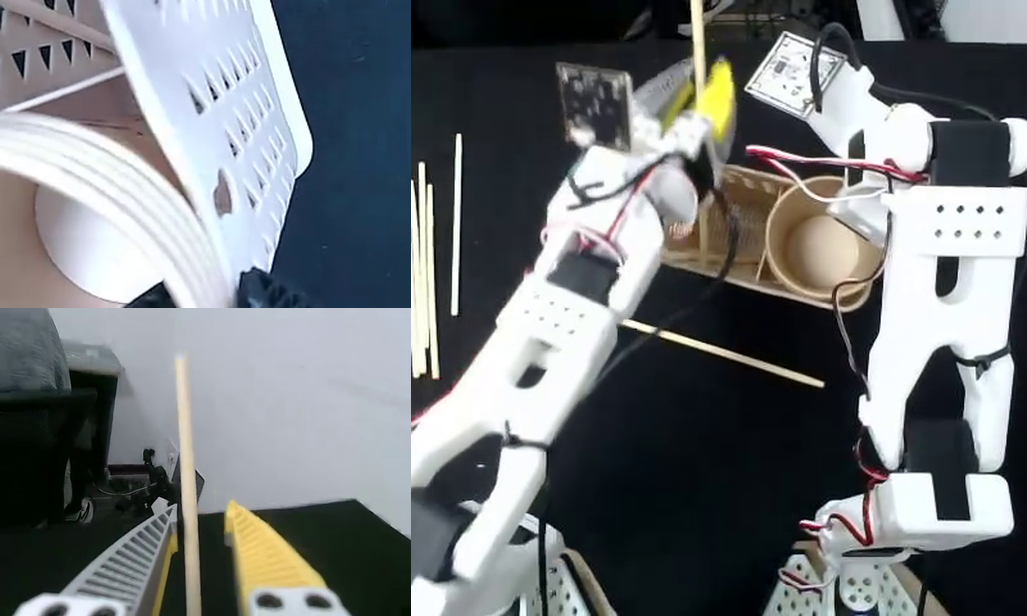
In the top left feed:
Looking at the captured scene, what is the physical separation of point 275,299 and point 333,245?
199 mm

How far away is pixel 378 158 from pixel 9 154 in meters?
0.234

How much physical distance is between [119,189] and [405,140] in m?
0.233

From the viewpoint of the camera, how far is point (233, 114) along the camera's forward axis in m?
0.186

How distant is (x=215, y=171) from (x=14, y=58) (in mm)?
104

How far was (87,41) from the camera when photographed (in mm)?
258

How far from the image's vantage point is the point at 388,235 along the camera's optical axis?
12.47 inches

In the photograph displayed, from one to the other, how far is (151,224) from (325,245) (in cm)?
21.0

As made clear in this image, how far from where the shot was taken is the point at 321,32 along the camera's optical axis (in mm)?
294

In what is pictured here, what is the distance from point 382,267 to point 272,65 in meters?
0.129

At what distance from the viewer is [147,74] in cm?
13.0

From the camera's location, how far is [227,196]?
153mm

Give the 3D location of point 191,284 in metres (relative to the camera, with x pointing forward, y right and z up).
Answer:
(0.114, -0.003, -0.026)

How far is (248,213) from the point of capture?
0.165m

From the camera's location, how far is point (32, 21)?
22.9 centimetres

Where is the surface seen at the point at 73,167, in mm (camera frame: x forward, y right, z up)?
(117, -26, -3)

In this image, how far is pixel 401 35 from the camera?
1.004 feet

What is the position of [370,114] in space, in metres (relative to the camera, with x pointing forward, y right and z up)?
(0.306, 0.088, 0.021)
